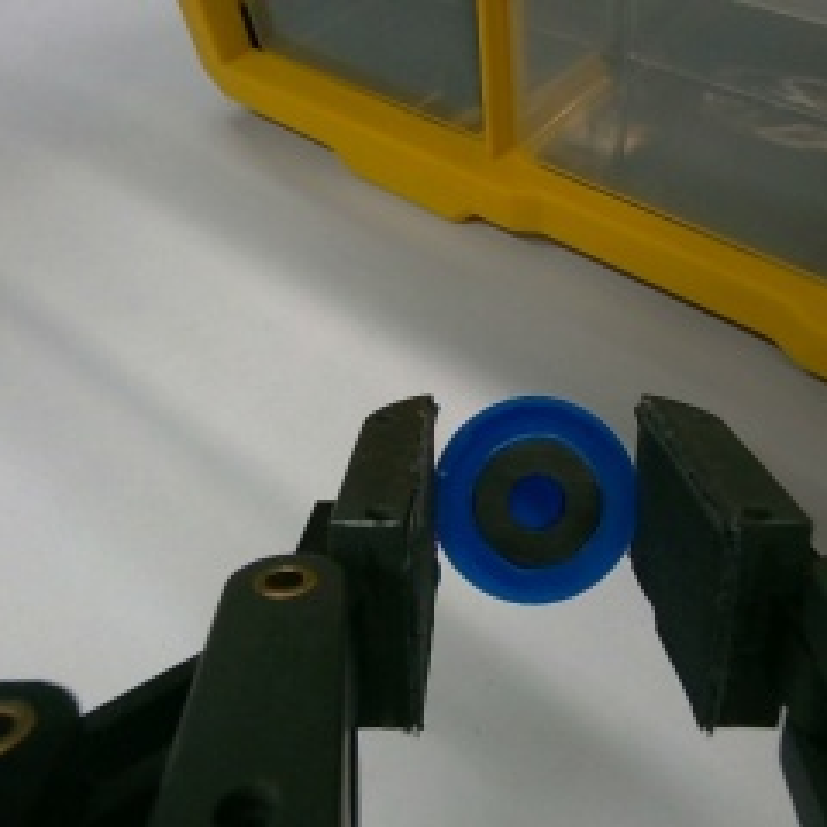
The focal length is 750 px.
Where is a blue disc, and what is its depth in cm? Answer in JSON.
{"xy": [528, 422], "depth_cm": 8.9}
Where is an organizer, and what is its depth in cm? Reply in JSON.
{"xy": [756, 146], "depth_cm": 17.7}
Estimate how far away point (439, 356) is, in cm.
21.4
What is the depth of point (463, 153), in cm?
23.2
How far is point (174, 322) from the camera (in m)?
0.231
